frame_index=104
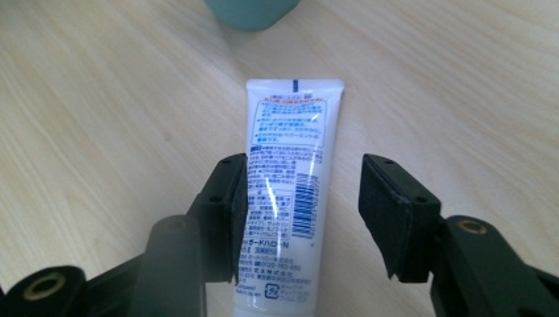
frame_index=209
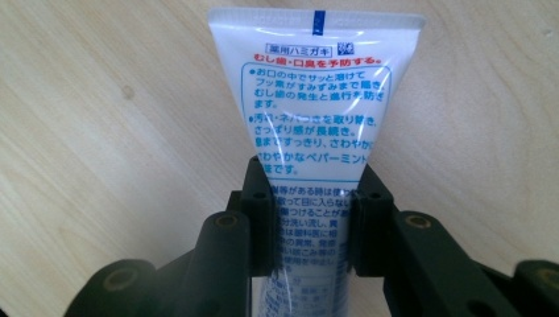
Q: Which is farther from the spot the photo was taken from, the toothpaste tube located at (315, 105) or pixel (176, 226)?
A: pixel (176, 226)
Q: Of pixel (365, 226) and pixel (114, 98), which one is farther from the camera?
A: pixel (114, 98)
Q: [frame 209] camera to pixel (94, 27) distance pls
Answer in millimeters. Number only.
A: 121
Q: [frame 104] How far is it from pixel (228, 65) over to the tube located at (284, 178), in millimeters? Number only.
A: 99
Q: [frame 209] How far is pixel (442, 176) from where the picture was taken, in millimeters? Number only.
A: 113
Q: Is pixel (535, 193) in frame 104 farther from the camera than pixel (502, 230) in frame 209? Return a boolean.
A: True
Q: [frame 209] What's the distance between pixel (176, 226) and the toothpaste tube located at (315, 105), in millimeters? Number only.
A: 95
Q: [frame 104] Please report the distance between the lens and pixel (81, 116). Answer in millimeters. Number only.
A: 212
